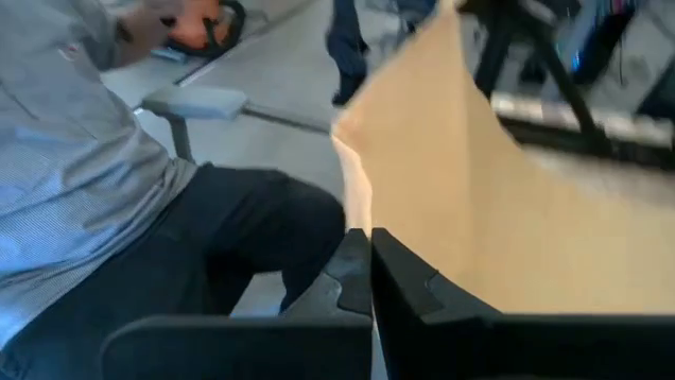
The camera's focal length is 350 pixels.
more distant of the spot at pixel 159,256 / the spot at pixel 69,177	the spot at pixel 159,256
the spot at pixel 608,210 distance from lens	504 mm
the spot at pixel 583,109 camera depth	570 mm
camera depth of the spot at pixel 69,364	440 mm
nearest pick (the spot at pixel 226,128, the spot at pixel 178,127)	the spot at pixel 178,127
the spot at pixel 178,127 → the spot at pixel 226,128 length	1388 mm
